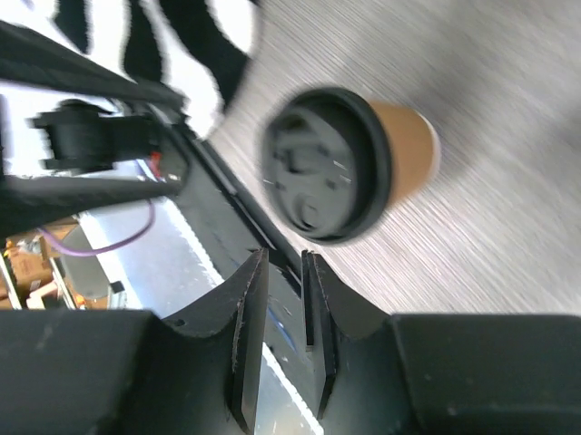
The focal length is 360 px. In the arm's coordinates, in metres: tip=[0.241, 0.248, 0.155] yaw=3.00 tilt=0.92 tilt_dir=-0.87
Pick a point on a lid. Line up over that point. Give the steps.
Lid: at (325, 149)
Going straight down, the gripper lands at: (355, 230)
Error right in the picture ≈ -0.015 m
Error up in the picture ≈ 0.040 m
Picture right, in the arm's axes = (cos(yaw), sin(yaw)) = (cos(3.00), sin(3.00)) = (-0.990, 0.141)
Picture up, in the arm's axes = (-sin(yaw), cos(yaw)) = (-0.141, -0.990)
Move = error right * picture right + error up * picture up = -0.015 * (-0.990, 0.141) + 0.040 * (-0.141, -0.990) = (0.009, -0.042) m
Goal = tip + move = (0.241, 0.248) + (0.009, -0.042) = (0.250, 0.206) m
Distance to move = sqrt(0.009^2 + (-0.042)^2) = 0.043 m
Lined up already (within 0.02 m)? 0.043 >= 0.02, so no
